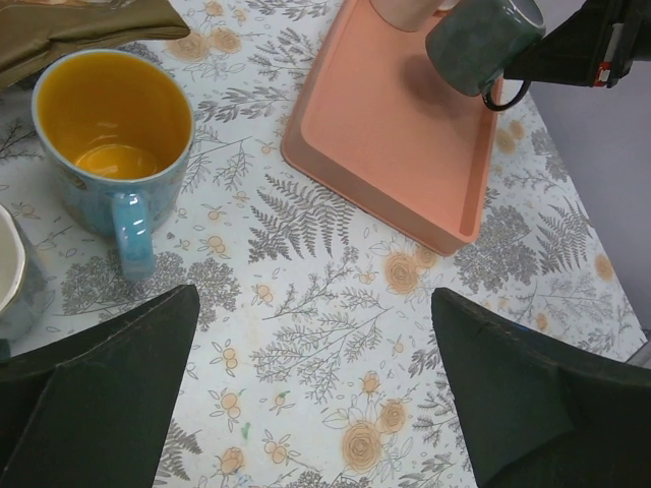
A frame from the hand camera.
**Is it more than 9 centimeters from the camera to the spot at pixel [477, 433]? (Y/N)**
Y

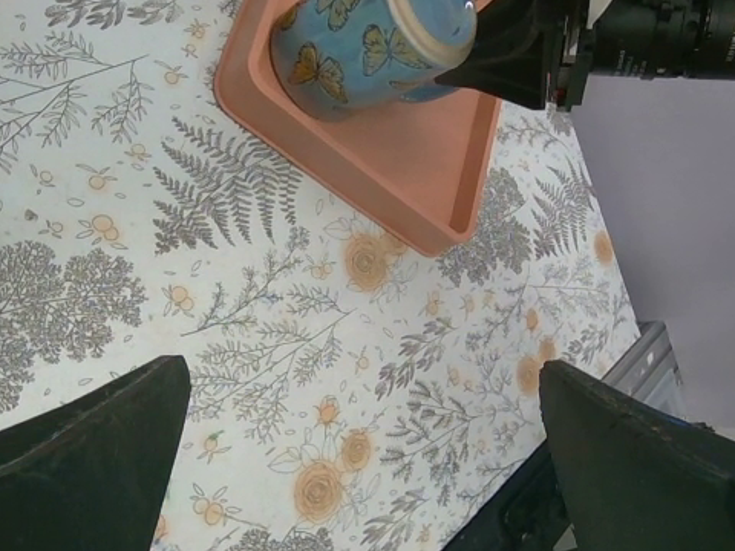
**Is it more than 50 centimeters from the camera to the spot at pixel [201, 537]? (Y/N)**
N

